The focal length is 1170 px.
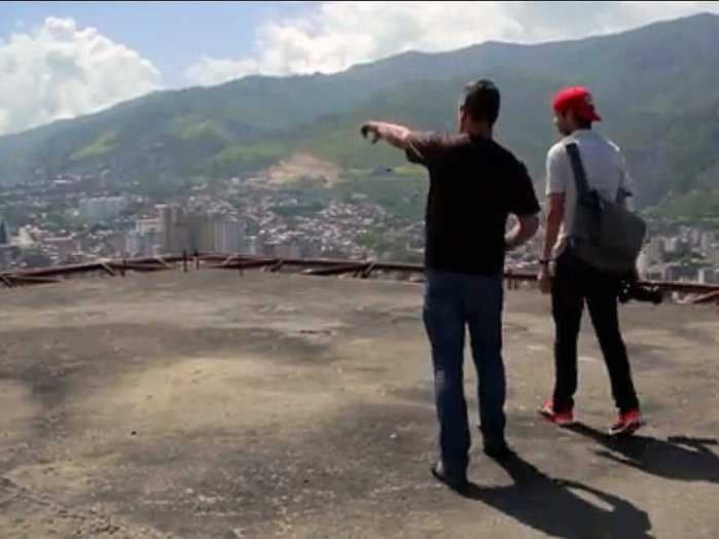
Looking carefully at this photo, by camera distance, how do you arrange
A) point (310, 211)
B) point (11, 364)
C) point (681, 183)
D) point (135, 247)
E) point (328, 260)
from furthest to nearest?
point (681, 183), point (310, 211), point (135, 247), point (328, 260), point (11, 364)

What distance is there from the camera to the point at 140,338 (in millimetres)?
9399

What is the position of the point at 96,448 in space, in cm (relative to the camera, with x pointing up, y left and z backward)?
(-92, 135, -599)

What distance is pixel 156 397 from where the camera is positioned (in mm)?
7192

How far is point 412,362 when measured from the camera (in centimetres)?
834

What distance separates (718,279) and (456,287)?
307 inches

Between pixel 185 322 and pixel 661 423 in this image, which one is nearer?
pixel 661 423

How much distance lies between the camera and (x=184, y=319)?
34.5 ft

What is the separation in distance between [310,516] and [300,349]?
3.96m

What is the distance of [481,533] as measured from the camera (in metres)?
4.77

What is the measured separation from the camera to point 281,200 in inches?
2424

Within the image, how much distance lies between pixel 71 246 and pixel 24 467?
753 inches

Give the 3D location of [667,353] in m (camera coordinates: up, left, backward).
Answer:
(-0.62, -2.27, -8.65)

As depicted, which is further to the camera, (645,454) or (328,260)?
(328,260)

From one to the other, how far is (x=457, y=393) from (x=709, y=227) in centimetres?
2337

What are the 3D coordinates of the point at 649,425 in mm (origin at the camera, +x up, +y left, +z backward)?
(-863, -1606, -6491)

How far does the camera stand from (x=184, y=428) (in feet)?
21.0

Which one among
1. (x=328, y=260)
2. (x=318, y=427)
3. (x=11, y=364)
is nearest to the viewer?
(x=318, y=427)

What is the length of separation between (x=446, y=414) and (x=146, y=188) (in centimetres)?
6927

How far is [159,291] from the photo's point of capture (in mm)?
12696

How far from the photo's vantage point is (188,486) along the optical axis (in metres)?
5.35

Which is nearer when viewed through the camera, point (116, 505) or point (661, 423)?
point (116, 505)

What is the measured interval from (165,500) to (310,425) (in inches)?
55.8
